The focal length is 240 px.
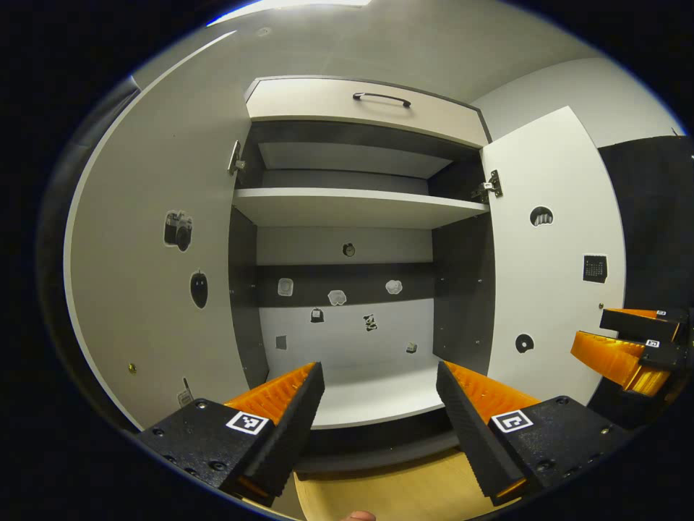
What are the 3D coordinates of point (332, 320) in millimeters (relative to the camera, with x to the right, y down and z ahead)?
(-43, 183, 602)

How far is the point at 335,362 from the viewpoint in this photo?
59.7cm

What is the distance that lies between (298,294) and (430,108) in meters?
0.597

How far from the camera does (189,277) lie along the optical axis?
180 millimetres

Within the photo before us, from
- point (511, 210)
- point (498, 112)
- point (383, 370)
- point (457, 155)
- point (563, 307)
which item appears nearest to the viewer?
point (563, 307)

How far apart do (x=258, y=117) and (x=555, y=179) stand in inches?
19.51

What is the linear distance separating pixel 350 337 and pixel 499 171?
0.593 m

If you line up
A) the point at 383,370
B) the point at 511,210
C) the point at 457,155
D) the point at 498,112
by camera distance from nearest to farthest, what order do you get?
1. the point at 511,210
2. the point at 457,155
3. the point at 383,370
4. the point at 498,112

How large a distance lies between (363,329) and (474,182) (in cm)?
52.0

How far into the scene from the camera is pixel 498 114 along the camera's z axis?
843mm

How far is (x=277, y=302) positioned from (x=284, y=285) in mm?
55

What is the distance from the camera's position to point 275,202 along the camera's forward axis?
1.149ft

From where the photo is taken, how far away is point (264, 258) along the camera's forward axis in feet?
1.850

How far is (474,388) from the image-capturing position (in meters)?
0.091

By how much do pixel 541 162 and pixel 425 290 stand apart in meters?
0.523

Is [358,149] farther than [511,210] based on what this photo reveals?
Yes

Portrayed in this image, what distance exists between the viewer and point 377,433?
375 millimetres

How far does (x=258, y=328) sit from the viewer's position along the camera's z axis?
50.4cm

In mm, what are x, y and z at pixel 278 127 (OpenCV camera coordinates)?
(-134, -271, 345)

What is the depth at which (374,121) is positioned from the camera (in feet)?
1.147

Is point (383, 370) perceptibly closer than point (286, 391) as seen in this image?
No

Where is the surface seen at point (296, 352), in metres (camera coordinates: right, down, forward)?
(-0.143, 0.281, 0.574)

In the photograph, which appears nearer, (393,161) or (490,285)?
(490,285)
